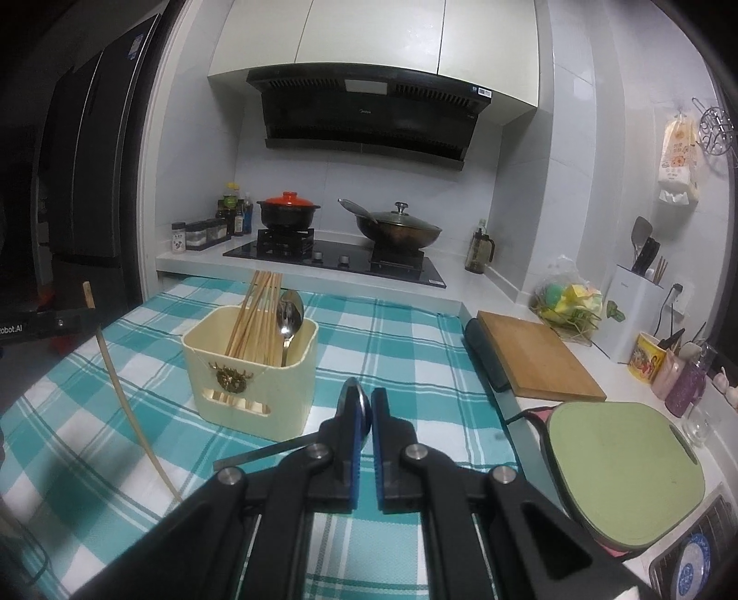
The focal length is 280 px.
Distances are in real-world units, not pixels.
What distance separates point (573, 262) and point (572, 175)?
0.957 ft

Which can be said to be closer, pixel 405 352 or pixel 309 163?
pixel 405 352

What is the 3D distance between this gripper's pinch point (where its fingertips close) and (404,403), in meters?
0.330

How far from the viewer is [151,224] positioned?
712 mm

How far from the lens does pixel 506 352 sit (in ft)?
1.542

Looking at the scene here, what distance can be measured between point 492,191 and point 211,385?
131.8 cm

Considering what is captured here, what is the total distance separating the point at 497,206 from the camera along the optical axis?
1.076 metres

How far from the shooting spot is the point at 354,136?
0.999 meters

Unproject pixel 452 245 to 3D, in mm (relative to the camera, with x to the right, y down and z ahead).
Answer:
(415, -348, 1257)

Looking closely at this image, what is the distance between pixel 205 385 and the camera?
0.302 meters

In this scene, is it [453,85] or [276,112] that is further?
[276,112]

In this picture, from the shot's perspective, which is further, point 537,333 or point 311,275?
point 311,275

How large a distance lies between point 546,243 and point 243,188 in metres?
1.329

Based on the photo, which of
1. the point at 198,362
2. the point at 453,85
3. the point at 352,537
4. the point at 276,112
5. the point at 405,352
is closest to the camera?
the point at 352,537

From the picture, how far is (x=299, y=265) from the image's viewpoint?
0.858 metres

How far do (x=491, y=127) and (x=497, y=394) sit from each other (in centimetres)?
122.0

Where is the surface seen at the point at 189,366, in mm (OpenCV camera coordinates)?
(-213, 57, 295)

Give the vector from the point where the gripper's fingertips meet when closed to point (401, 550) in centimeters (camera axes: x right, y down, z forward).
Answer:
(3.7, 19.9, 8.8)

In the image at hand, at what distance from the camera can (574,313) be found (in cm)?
62.2

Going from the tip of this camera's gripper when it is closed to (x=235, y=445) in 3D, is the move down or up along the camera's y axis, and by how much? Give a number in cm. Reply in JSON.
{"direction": "down", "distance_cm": 12.5}

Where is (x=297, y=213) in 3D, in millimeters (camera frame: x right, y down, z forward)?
(-239, -380, 946)

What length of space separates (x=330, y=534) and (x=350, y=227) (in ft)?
4.020

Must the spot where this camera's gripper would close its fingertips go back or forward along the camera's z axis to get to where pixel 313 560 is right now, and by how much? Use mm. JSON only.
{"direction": "forward", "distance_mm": 68}

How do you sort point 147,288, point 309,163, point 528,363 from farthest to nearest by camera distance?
point 309,163 → point 147,288 → point 528,363

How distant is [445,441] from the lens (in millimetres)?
367

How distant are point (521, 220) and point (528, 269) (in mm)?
204

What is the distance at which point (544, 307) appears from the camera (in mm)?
720
